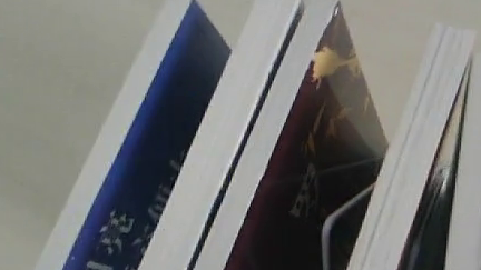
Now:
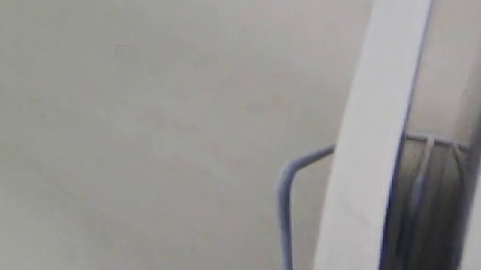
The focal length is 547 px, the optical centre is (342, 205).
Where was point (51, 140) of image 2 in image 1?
[31, 158]
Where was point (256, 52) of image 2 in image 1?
hidden
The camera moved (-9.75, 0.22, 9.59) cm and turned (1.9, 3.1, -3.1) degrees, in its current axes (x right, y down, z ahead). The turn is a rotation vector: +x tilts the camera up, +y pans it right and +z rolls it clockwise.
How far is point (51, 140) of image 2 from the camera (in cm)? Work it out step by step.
In image 1: (31, 158)
Lens distortion: small
Corrected for the turn = (31, 158) rotated by (-1.9, -3.1, 3.1) degrees = (-6, 157)
Parallax in x = -6 − 51 = -57 px
Pixels from centre = -6 − 342 = -348 px
Depth = (focal length × move right − pixels from centre × move ahead) / parallax = (547 × (-9.75) − (-348) × 9.59) / (-57) = (-5333.25 − (-3337.32)) / (-57) = -1995.93 / (-57) = 35.0 cm
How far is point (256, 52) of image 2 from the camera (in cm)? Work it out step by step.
In image 1: hidden, so can't triangulate
Depth ≈ 36.3 cm
